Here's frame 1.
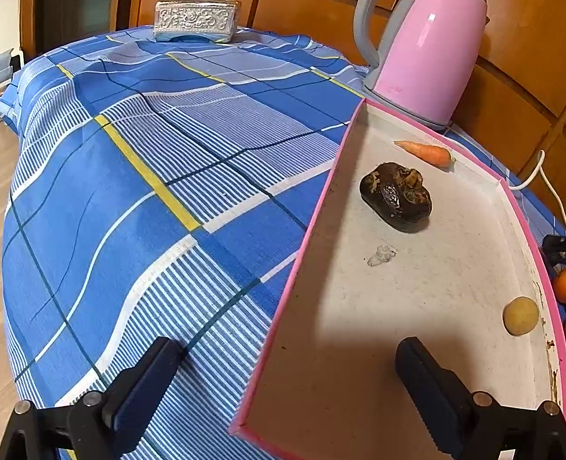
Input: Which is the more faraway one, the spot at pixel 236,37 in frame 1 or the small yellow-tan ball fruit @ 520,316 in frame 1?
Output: the spot at pixel 236,37 in frame 1
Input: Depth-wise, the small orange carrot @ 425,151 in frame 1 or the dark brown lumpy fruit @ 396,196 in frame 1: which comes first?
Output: the dark brown lumpy fruit
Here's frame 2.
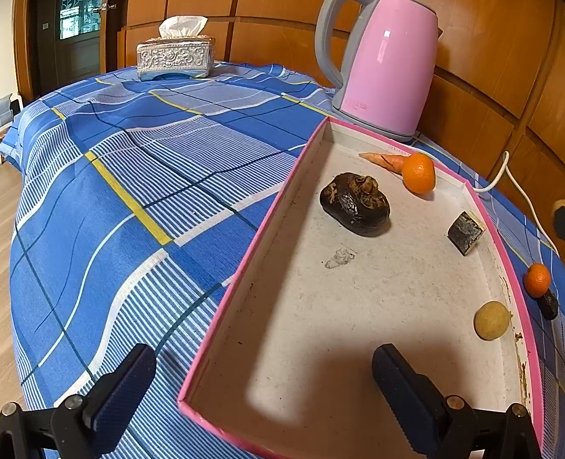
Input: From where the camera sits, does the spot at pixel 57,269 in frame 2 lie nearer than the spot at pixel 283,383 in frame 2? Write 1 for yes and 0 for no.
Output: 0
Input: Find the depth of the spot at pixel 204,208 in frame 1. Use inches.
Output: about 5.6 inches
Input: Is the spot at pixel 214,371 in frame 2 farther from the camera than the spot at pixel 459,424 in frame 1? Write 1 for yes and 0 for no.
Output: 1
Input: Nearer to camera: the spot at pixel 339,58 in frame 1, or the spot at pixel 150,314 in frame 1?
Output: the spot at pixel 150,314 in frame 1
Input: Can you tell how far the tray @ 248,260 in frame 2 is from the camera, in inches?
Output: about 4.1 inches
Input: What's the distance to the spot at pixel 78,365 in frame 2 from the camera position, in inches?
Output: about 4.6 inches
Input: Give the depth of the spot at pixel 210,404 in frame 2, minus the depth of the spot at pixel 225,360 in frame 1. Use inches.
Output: -0.8 inches
